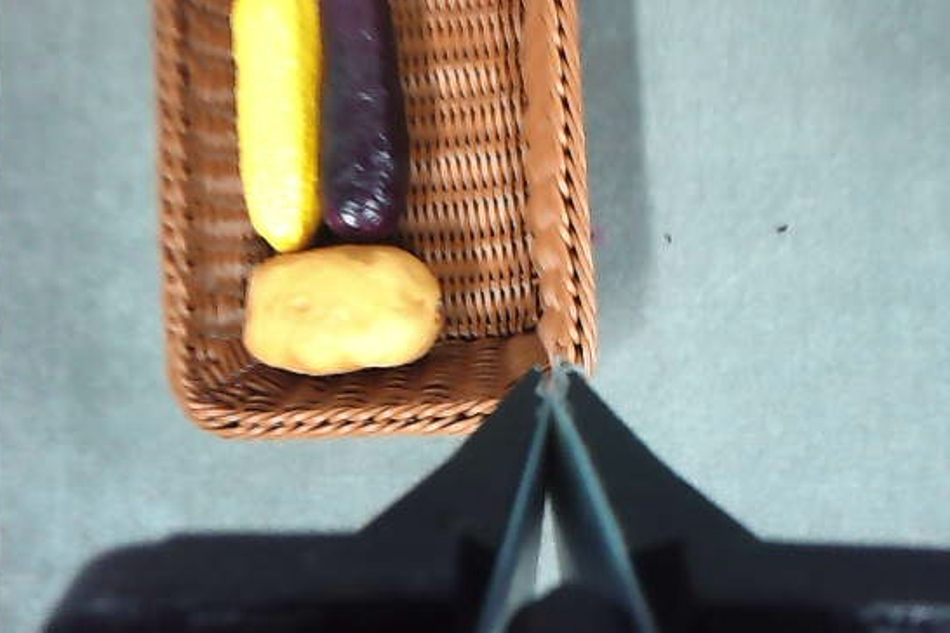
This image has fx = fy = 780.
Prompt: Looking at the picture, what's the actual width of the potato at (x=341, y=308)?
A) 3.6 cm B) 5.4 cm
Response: B) 5.4 cm

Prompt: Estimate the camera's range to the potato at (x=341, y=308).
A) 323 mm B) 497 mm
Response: A) 323 mm

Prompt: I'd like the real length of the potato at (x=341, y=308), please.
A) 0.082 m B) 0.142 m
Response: A) 0.082 m

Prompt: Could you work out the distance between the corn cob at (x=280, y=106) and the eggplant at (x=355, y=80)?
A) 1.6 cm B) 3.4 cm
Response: B) 3.4 cm

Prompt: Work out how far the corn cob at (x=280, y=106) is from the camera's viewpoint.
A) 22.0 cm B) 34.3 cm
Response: B) 34.3 cm

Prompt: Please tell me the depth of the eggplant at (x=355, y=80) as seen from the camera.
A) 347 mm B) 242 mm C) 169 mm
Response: A) 347 mm

